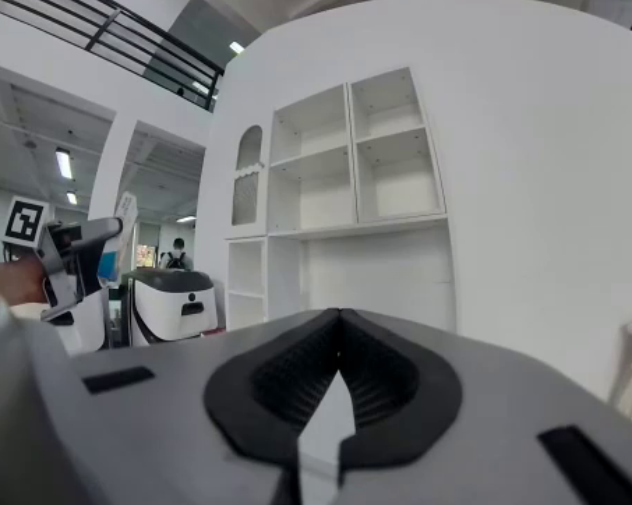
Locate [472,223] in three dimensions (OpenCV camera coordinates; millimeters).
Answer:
(599, -88, 676)

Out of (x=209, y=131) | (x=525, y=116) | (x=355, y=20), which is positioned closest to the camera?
(x=525, y=116)

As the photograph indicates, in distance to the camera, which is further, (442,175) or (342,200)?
(342,200)

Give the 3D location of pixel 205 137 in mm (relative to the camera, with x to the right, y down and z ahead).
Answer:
(-1262, -1209, 1992)

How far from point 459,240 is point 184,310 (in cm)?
152.7

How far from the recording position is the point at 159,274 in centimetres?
121.1

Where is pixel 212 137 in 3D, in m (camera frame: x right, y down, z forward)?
(-1.112, -1.141, 1.887)

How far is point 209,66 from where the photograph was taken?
198.1cm

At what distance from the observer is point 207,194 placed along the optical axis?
5.947ft

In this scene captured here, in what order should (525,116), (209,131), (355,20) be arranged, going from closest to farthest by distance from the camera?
1. (525,116)
2. (355,20)
3. (209,131)

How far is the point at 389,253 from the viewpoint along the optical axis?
2.894 feet

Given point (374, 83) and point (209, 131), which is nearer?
point (374, 83)

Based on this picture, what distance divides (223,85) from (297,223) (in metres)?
2.24

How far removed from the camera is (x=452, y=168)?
2.305 ft

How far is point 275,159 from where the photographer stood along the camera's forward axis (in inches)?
36.64

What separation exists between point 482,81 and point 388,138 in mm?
611

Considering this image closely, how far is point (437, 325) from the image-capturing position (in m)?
0.77

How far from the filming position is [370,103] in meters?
0.81

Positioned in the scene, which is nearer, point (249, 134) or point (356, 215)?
point (356, 215)

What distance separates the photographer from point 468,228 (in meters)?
0.69

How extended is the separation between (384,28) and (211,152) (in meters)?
1.86

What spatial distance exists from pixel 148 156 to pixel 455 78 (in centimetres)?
328.4

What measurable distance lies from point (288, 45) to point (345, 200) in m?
1.66
